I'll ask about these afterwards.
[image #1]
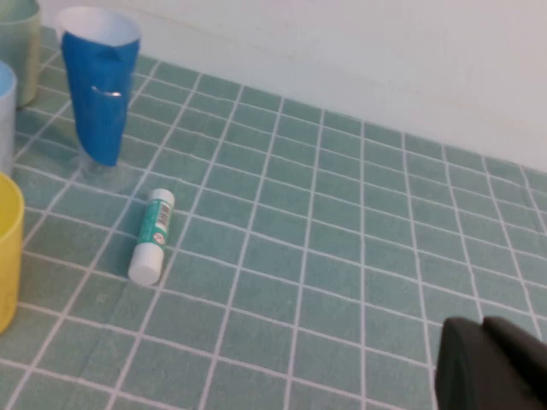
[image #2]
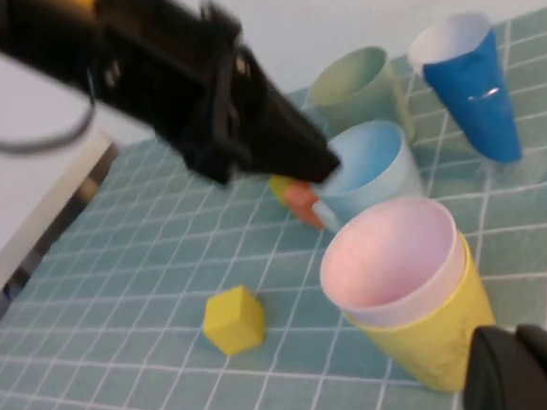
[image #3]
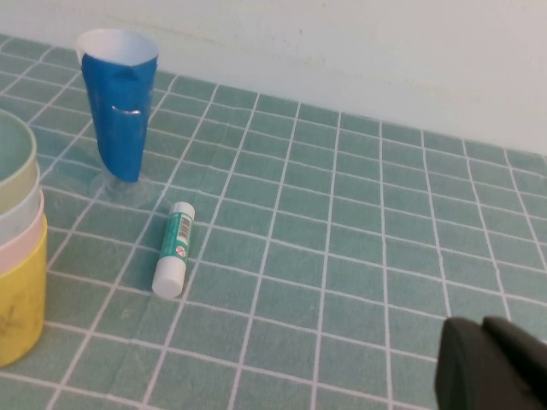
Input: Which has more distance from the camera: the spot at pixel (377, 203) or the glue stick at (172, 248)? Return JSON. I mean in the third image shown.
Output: {"value": "spot at pixel (377, 203)"}
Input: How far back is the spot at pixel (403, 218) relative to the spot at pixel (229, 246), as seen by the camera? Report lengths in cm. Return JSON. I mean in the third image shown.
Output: {"value_cm": 7.0}
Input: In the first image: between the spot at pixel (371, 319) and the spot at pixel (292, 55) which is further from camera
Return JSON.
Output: {"value": "spot at pixel (292, 55)"}
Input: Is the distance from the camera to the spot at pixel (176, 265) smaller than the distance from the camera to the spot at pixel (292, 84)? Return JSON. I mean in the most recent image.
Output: {"value": true}
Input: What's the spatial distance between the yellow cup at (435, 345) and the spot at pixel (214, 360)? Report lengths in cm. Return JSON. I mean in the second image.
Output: {"value_cm": 22.9}
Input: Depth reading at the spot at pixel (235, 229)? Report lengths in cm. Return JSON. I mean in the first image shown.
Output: {"value_cm": 42.2}
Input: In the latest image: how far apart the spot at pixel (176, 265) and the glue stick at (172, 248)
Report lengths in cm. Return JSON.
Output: {"value_cm": 1.7}
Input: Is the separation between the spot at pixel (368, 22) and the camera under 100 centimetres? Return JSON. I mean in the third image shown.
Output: {"value": true}
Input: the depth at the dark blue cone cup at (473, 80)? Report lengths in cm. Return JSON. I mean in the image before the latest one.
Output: {"value_cm": 37.5}
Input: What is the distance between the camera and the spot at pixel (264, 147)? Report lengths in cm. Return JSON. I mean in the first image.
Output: {"value_cm": 52.8}
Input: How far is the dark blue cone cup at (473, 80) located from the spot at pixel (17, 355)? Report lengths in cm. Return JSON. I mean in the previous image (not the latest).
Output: {"value_cm": 58.1}
